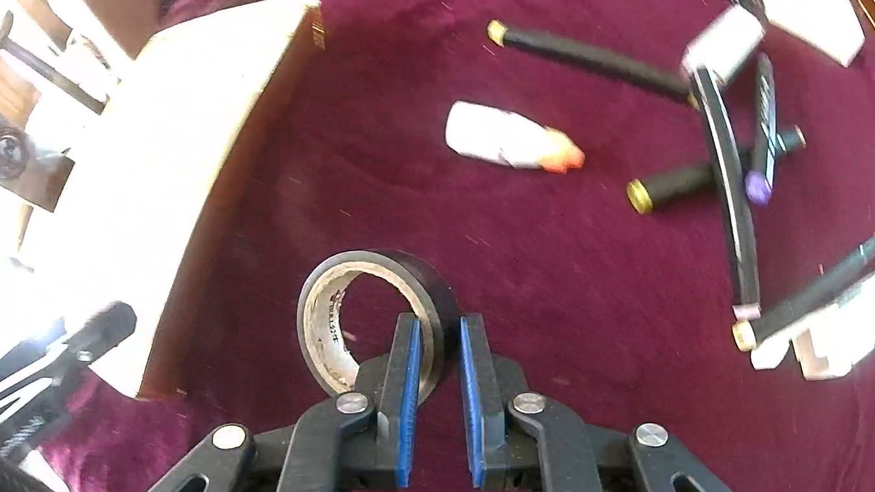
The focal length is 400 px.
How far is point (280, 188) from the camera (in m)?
0.24
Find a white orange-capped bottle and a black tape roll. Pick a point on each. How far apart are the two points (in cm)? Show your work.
White orange-capped bottle: pixel (508, 139), depth ≈ 20.4 cm
Black tape roll: pixel (373, 313), depth ≈ 20.1 cm
Offset across the image ≈ 11.5 cm
Depth offset = 20.4 - 20.1 = 0.3 cm
Distance = √(offset across the image² + depth offset²) = √(11.5² + 0.3²) = 11.5 cm
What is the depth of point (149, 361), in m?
0.17
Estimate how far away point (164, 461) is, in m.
0.18
